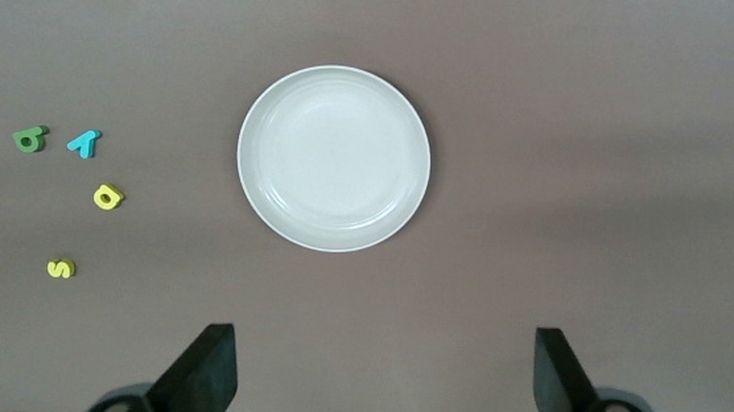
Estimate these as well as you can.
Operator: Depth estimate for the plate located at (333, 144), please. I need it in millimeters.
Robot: 542 mm
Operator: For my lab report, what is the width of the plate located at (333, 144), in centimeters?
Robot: 19.7 cm
